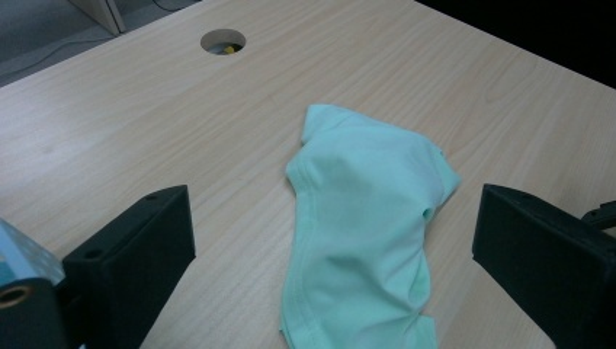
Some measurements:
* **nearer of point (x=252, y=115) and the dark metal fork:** Not found.
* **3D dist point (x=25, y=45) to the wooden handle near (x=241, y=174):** Not visible.
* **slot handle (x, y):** Not found.
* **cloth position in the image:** (x=363, y=233)
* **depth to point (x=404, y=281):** 6.7 inches.
